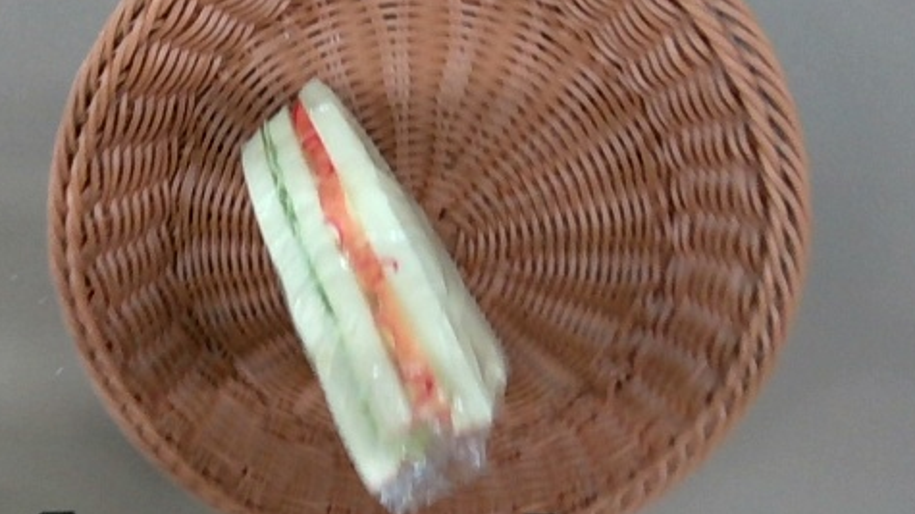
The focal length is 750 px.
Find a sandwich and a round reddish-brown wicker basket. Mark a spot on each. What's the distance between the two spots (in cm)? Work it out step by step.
Sandwich: at (366, 305), depth ≈ 25.2 cm
Round reddish-brown wicker basket: at (607, 45), depth ≈ 29.0 cm
Difference across the image ≈ 13.8 cm
Depth difference = 29.0 - 25.2 = 3.8 cm
Distance = sqrt(difference across the image^2 + depth difference^2) = sqrt(13.8^2 + 3.8^2) = 14.3 cm
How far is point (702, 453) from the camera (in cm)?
31.0
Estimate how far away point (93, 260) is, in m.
0.305
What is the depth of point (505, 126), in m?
0.307
